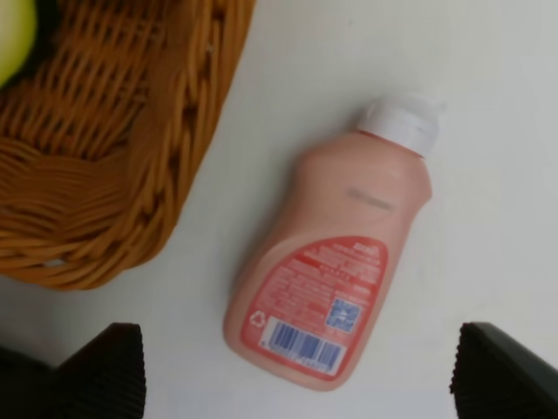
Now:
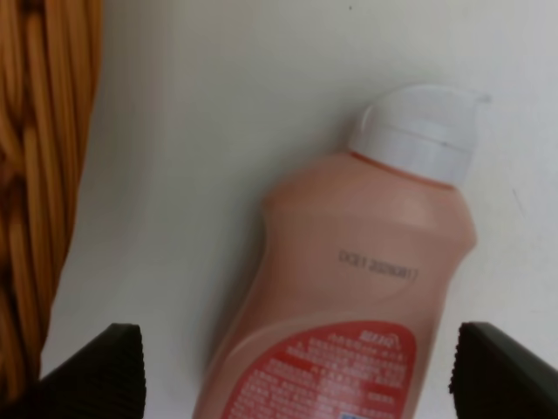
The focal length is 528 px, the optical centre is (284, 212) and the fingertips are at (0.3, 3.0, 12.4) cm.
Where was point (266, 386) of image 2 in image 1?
[287, 277]
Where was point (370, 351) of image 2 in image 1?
[359, 256]
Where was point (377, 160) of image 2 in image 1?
[376, 134]
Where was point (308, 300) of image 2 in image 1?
[322, 220]
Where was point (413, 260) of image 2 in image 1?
[393, 198]
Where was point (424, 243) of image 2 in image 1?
[400, 188]
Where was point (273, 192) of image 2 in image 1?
[306, 151]
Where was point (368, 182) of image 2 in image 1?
[369, 147]
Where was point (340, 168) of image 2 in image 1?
[352, 138]
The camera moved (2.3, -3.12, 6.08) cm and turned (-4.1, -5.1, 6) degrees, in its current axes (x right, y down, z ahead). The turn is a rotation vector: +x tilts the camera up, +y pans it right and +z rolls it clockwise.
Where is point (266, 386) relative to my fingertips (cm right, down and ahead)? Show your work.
Same point in image 1: (287, 277)
Lens distortion: small
Without the rotation = (287, 277) rotated by (4.1, 5.1, -6) degrees = (339, 236)
Shift in y = 236 − 386 = -150 px
Pixels from centre = 236 − 212 = 24 px
Depth = (focal length × move down − pixels from centre × move ahead) / shift = (528 × (-3.12) − 24 × 6.08) / (-150) = (-1647.36 − 145.92) / (-150) = -1793.28 / (-150) = 12.0 cm
Right of the camera = (x − centre x) × depth / focal length = (266 − 284) × 12.0 / 528 = -0.4 cm
Down from the camera = (y − centre y) × depth / focal length = (386 − 212) × 12.0 / 528 = 4.0 cm
Offset = (right, down, depth) − fingertips = (-0.4, 4.0, 12.0) − (0.3, 3.0, 12.4) = (-0.7, 1.0, -0.4) cm
Between the fingers? yes
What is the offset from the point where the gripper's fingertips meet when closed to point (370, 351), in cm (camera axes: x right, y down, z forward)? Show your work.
Same point in image 1: (359, 256)
Lens distortion: small
Without the rotation = (359, 256) rotated by (4.1, 5.1, -6) degrees = (410, 208)
Shift in y = 208 − 351 = -143 px
Pixels from centre = 208 − 212 = -4 px
Depth = (focal length × move down − pixels from centre × move ahead) / shift = (528 × (-3.12) − (-4) × 6.08) / (-143) = (-1647.36 − (-24.32)) / (-143) = -1623.04 / (-143) = 11.3 cm
Right of the camera = (x − centre x) × depth / focal length = (370 − 284) × 11.3 / 528 = 1.8 cm
Down from the camera = (y − centre y) × depth / focal length = (351 − 212) × 11.3 / 528 = 3.0 cm
Offset = (right, down, depth) − fingertips = (1.8, 3.0, 11.3) − (0.3, 3.0, 12.4) = (1.5, 0.0, -1.1) cm
Between the fingers? yes
